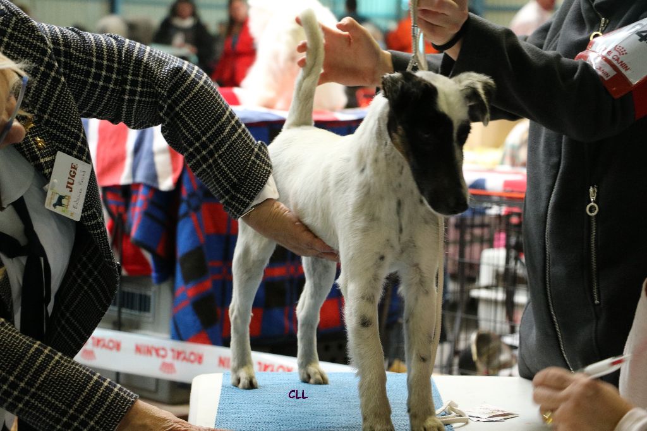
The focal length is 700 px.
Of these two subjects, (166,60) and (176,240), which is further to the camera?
(176,240)

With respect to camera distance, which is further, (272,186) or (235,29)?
(235,29)

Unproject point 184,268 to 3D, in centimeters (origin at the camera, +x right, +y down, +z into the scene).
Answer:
(-55, 21, 273)

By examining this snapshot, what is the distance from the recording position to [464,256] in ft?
10.4

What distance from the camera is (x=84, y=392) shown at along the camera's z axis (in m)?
0.99

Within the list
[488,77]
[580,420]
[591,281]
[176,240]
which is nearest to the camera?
[580,420]

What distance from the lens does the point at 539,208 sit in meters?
1.45

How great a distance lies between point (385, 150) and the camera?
1.21 meters

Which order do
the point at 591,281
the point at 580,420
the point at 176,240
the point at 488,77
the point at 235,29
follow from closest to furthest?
the point at 580,420, the point at 488,77, the point at 591,281, the point at 176,240, the point at 235,29

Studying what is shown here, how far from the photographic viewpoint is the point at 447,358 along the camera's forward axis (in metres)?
3.61

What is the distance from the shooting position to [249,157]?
4.53 feet

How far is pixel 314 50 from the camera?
149 centimetres

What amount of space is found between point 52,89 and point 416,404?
812 mm

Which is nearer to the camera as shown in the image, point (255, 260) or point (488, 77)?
point (488, 77)

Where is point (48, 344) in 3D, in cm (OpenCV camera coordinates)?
(-48, 23, 122)

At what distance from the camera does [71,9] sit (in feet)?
25.3

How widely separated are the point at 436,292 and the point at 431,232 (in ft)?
0.38

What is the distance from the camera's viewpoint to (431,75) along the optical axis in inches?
45.4

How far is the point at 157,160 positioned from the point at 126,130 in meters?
0.23

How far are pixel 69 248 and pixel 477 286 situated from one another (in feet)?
8.24

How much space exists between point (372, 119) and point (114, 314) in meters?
2.28

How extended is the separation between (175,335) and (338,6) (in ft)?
19.8

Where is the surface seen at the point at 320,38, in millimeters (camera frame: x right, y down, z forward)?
(-6, -374, 1473)
